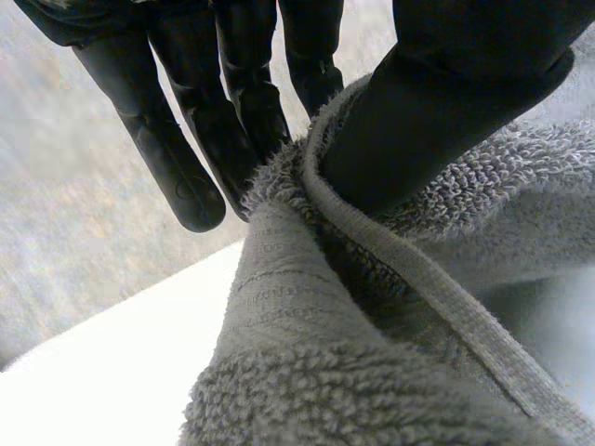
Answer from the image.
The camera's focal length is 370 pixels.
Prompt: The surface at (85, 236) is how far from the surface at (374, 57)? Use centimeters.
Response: 68.5 cm.

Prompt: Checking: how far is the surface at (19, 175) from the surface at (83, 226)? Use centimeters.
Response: 12.5 cm.

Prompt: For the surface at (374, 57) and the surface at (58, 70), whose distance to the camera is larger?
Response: The surface at (374, 57).

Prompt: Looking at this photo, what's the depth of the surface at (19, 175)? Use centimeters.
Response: 59.9 cm.

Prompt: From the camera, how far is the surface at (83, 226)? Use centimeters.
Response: 64.8 cm.

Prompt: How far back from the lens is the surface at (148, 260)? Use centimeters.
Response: 69.9 cm.

